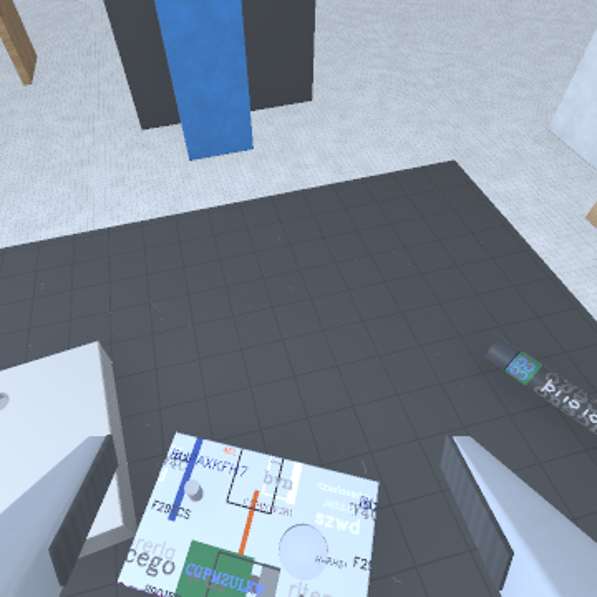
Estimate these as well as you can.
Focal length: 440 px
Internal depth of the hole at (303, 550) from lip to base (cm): 0.4
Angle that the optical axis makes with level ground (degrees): 52
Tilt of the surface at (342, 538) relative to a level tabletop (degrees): 0
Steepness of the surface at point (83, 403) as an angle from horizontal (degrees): 0
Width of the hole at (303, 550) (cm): 2.0
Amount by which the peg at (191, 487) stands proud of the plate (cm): 1.1
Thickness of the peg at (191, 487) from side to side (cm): 0.6
